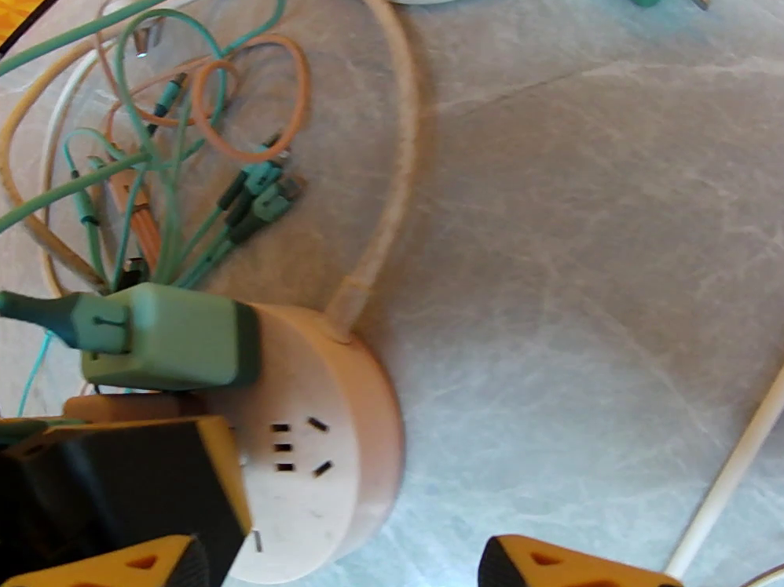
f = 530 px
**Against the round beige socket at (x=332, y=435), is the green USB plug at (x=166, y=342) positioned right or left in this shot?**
left

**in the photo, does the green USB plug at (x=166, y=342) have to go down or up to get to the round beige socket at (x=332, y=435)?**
down

